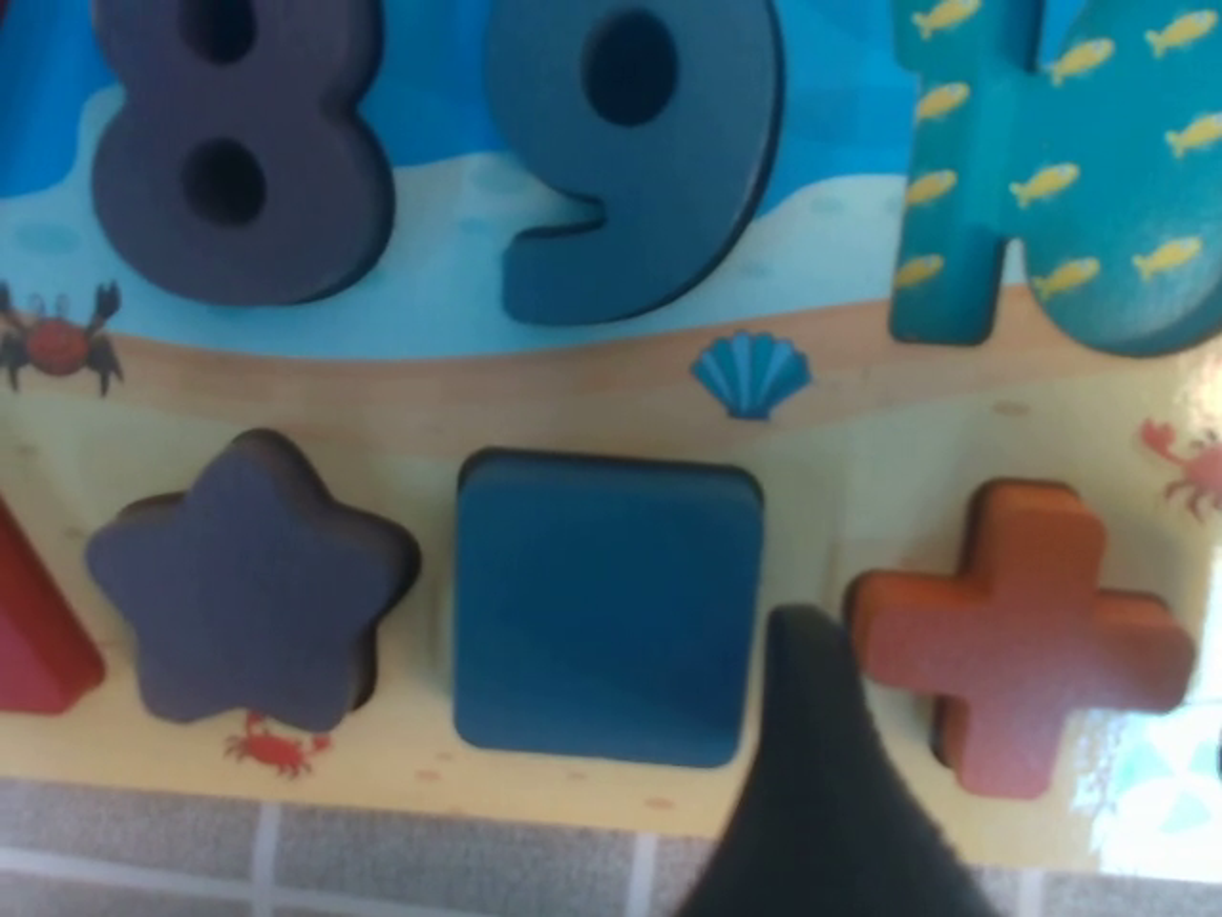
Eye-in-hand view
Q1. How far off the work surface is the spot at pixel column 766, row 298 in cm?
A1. Its height is 0.0 centimetres.

